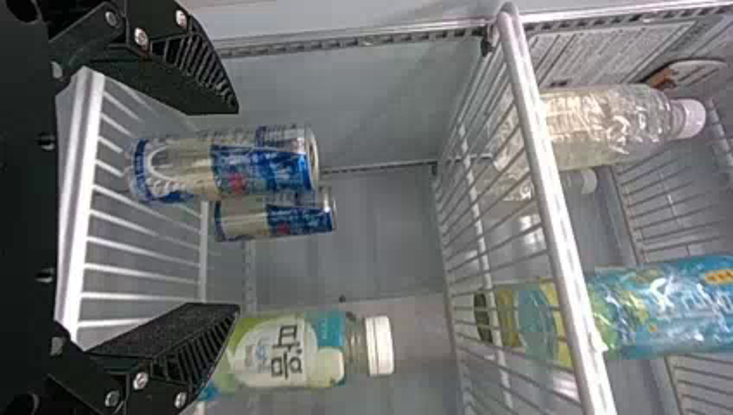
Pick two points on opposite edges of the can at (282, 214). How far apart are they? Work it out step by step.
Real size ≈ 12.5 cm
Endpoints: (215, 222), (334, 208)
Size in pixels = √((334 - 215)² + (222 - 208)²) = 120 px
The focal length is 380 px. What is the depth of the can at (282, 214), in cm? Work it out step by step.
Depth = focal length · real size / size in pixels = 380 · 12.5 / 120 = 39.6 cm
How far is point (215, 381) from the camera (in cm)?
24.5
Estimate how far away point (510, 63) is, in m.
0.238
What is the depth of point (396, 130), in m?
0.451
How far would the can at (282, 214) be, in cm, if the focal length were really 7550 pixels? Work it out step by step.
Depth = focal length · real size / size in pixels = 7550 · 12.5 / 120 = 786.5 cm
